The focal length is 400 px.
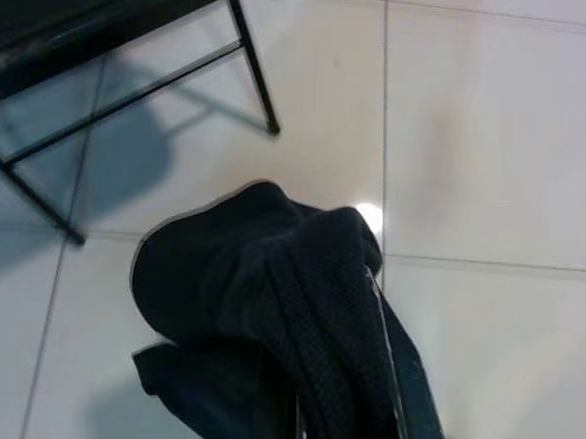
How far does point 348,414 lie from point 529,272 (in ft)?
2.685

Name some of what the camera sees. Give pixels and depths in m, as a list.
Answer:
- dark knitted garment (269, 313): 0.074 m

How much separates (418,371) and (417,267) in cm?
70.1

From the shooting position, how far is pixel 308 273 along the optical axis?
0.241 feet

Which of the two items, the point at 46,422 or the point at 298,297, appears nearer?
the point at 298,297

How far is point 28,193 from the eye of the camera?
0.630 meters

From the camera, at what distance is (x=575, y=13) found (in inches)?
37.36

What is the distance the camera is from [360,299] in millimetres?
71

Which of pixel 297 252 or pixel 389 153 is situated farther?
pixel 389 153

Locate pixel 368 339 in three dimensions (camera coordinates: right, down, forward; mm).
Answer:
(13, 20, 67)

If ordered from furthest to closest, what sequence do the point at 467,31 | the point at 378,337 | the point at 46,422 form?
1. the point at 467,31
2. the point at 46,422
3. the point at 378,337

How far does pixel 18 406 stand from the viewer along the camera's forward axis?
652mm

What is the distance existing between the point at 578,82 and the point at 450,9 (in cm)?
32.9

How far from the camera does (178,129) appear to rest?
2.605ft

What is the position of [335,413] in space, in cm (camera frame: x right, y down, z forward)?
(0.7, 3.1, 6.3)

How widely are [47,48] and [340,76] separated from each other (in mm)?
571

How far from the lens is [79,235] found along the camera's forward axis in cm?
72.1

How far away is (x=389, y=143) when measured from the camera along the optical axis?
2.656 feet
